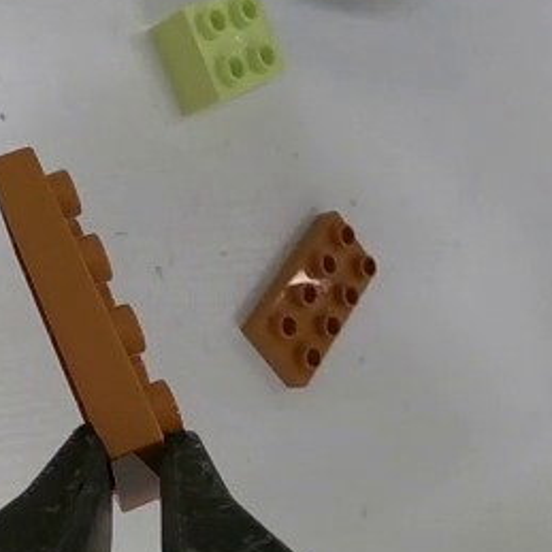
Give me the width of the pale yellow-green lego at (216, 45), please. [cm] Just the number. 3.9
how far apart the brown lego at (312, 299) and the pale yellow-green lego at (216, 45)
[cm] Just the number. 9.5
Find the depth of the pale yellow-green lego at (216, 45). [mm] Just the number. 274
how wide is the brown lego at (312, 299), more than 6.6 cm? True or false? False
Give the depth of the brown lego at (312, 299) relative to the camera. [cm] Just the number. 30.5
